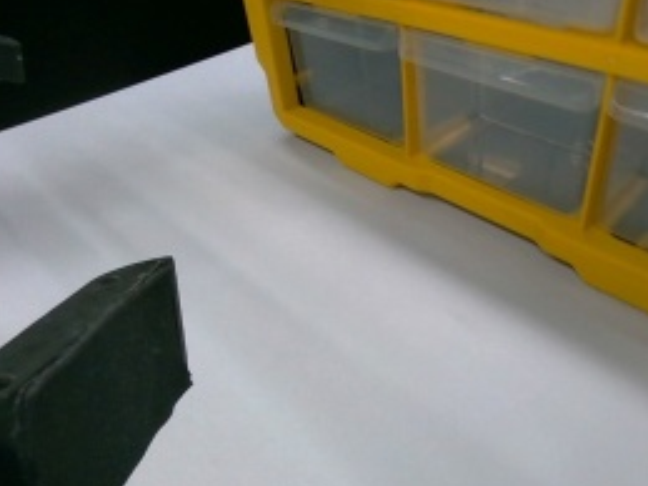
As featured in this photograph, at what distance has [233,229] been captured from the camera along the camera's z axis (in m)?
0.349

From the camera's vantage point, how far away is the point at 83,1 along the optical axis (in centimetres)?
132.0

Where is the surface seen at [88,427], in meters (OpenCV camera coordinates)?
(-0.029, 0.023, 0.073)

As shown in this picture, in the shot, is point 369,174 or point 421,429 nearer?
point 421,429

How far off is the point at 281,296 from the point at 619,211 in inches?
6.92

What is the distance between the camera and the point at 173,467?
8.90 inches

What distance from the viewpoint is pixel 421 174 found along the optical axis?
1.087 ft

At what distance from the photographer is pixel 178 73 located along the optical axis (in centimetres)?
58.3

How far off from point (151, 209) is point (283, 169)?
9.3 centimetres

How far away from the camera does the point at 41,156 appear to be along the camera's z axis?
0.467 m

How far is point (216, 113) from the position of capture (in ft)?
1.616

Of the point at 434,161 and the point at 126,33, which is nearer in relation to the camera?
the point at 434,161

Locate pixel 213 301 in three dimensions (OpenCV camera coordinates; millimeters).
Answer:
(-57, 31, 299)

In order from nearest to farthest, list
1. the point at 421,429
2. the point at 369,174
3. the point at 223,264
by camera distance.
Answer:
the point at 421,429 → the point at 223,264 → the point at 369,174

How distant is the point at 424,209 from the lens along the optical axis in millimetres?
337

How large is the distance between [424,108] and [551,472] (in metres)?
0.208

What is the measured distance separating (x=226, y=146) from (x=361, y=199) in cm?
14.0

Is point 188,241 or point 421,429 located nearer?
point 421,429

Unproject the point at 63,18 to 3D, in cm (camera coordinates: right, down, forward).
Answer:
(-58.3, -50.9, 131.3)

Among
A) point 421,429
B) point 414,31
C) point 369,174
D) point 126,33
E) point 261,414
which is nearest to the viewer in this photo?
point 421,429

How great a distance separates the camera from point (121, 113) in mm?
517

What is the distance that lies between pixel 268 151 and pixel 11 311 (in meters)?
0.197

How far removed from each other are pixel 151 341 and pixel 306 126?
33.4cm
